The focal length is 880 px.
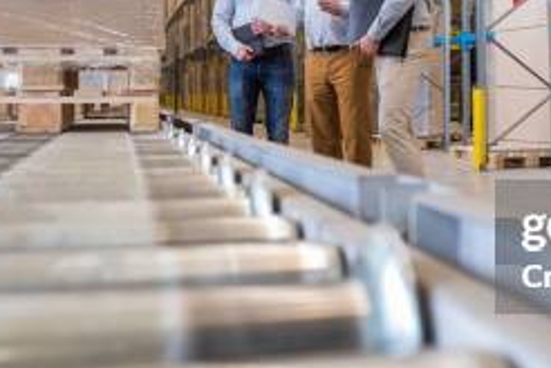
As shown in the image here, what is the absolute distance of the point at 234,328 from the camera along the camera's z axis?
75cm

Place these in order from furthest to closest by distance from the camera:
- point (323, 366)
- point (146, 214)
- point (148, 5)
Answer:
1. point (148, 5)
2. point (146, 214)
3. point (323, 366)

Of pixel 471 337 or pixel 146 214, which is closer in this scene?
pixel 471 337

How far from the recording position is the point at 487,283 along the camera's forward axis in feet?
2.86

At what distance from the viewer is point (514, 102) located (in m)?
6.95

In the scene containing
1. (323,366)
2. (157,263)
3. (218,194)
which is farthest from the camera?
(218,194)

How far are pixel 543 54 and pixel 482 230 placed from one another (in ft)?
19.8

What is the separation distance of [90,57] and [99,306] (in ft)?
10.3

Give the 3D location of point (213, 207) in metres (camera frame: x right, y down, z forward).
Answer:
(-0.09, 0.03, 1.38)

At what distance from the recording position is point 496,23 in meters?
6.88

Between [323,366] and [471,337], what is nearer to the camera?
[323,366]

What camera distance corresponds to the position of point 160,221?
4.13 feet

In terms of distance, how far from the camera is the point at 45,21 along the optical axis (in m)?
3.73

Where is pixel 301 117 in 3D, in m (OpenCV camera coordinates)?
(0.34, -0.86, 11.29)

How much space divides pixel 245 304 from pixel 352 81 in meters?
3.82

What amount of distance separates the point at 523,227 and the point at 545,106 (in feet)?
20.0

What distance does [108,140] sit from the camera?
3204 mm

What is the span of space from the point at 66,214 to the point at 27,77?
2761 mm

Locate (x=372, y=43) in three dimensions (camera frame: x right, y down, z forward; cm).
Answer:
(47, -68, 420)

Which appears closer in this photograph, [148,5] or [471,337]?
[471,337]

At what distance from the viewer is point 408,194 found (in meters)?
1.21

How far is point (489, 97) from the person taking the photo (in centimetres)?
701

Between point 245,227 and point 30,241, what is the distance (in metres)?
0.27
